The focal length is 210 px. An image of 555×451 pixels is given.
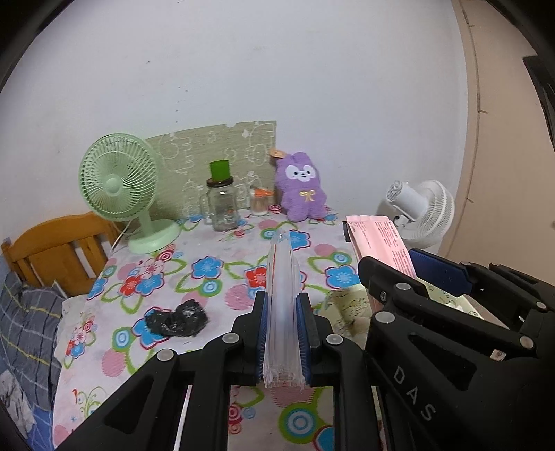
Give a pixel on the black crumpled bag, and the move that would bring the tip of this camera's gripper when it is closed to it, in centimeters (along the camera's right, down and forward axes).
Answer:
(176, 320), offset (-16.0, 8.5, 15.8)

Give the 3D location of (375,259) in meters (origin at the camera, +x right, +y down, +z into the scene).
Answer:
(0.055, 0.010, 0.116)

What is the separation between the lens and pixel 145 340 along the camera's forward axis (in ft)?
0.91

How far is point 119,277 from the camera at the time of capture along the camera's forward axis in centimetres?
40.4

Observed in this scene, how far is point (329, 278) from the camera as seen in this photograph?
404 mm

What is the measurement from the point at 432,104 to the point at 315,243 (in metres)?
0.88

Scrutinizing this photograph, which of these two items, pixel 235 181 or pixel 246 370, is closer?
pixel 246 370

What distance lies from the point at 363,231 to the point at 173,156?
613mm

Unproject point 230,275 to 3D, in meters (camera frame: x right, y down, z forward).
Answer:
(-0.099, 0.066, 0.420)

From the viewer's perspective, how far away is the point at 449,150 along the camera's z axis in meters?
0.77

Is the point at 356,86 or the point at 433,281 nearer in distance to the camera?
the point at 433,281

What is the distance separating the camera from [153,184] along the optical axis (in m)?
0.41

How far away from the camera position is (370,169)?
2.432 feet

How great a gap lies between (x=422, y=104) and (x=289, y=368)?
41.22 inches

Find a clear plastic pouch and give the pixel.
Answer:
(283,305)

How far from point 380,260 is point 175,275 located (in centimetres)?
41.2

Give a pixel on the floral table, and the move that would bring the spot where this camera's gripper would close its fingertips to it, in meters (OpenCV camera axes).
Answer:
(215, 284), offset (-0.124, 0.047, 0.265)

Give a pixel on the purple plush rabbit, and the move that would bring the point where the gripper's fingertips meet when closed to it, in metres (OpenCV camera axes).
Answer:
[302, 191], offset (0.063, -0.178, 0.454)

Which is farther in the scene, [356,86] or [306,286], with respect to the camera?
[356,86]

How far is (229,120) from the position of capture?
0.55 m

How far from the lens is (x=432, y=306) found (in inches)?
2.43
